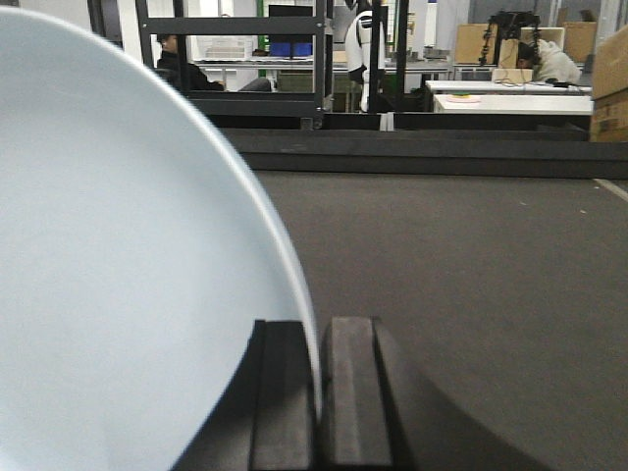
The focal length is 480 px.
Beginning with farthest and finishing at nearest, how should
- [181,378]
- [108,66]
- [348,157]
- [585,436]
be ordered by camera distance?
1. [348,157]
2. [585,436]
3. [181,378]
4. [108,66]

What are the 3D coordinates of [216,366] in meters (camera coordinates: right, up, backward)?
(-0.027, -0.042, -0.138)

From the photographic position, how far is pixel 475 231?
30.40 inches

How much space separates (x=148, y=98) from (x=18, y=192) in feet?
0.19

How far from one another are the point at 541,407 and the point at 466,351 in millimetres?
90

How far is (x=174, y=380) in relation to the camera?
14.2 centimetres

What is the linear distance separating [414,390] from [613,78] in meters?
1.23

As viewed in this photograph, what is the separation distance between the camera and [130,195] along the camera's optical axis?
13.9cm

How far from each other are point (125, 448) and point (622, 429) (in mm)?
397

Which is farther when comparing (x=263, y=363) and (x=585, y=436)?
(x=585, y=436)

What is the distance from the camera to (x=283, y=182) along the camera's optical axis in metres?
1.06

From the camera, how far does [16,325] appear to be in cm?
15.1

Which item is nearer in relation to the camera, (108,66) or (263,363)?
(263,363)

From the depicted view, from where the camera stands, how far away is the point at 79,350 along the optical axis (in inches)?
5.88

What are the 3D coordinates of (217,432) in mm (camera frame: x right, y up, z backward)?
(-14, -32, -73)

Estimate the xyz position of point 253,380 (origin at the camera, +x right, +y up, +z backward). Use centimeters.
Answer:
(-1.0, -2.8, -8.5)

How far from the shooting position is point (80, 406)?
15.0 cm

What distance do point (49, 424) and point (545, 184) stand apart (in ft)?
3.27

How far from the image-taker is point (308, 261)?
0.68 metres

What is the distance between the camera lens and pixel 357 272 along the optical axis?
0.65 m

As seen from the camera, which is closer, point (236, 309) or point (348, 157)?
point (236, 309)

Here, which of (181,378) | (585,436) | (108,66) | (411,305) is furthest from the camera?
(411,305)

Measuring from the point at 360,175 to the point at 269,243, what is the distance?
38.98 inches
